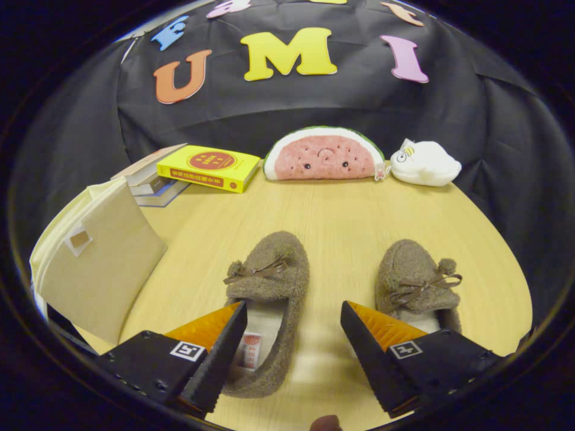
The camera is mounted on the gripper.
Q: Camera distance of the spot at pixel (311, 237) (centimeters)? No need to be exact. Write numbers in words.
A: thirty centimetres
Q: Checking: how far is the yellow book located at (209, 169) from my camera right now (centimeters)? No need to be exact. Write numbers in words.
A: forty-six centimetres
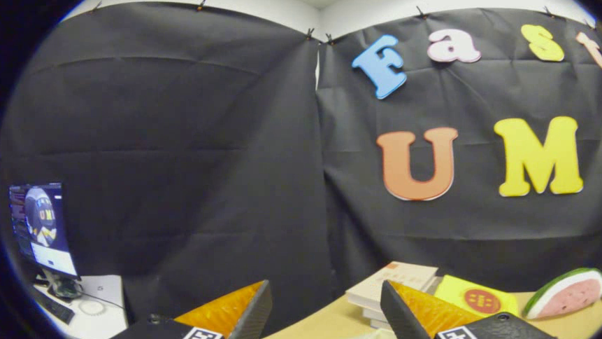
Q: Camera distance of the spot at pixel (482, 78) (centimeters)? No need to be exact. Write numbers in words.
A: fifty-nine centimetres
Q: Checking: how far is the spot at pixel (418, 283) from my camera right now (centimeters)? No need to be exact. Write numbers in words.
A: forty-eight centimetres
